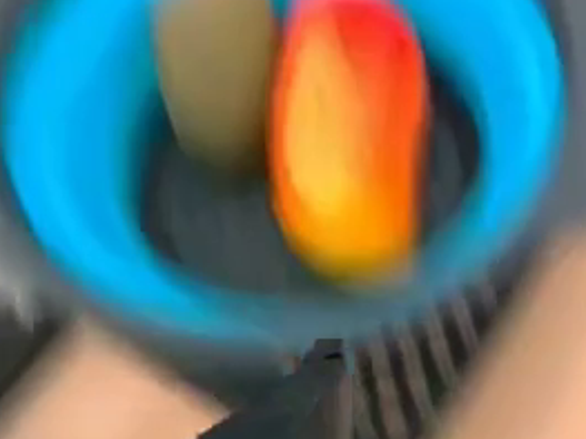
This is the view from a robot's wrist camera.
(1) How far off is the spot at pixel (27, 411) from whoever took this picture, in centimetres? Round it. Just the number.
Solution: 43
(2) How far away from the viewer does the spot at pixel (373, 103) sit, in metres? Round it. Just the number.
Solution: 0.24
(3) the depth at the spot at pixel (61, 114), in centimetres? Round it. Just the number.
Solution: 27
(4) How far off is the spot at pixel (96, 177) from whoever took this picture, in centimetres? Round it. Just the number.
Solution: 26
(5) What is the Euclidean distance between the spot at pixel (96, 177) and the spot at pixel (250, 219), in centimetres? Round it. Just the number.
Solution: 5
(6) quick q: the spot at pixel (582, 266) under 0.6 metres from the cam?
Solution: yes
